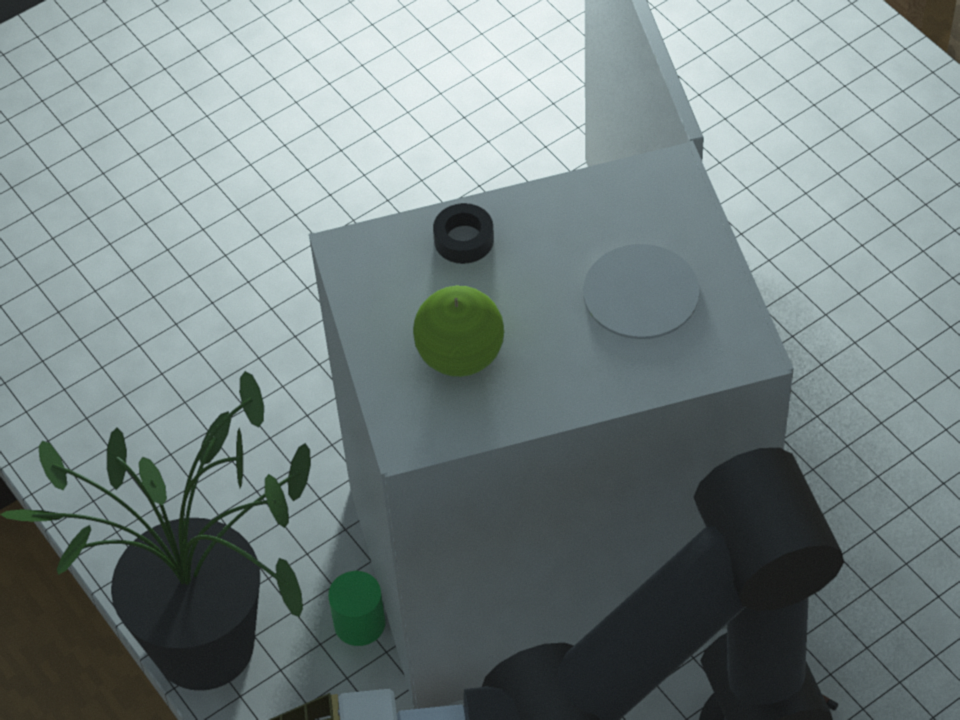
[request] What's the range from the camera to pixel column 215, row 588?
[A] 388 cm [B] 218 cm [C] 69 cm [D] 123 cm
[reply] [B] 218 cm
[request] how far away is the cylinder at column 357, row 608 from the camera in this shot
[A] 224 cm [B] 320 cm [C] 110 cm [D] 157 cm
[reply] [A] 224 cm
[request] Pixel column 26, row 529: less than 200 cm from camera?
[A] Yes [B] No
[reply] [B] No
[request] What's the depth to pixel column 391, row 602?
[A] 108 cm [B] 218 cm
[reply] [B] 218 cm
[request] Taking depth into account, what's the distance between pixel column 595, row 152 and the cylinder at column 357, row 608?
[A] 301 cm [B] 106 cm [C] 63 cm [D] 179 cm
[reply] [C] 63 cm
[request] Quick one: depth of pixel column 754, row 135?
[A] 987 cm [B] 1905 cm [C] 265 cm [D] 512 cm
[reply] [C] 265 cm
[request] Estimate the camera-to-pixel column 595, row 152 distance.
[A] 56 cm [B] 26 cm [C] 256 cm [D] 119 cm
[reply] [C] 256 cm
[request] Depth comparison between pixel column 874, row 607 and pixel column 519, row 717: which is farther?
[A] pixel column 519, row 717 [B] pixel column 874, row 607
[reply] [B] pixel column 874, row 607
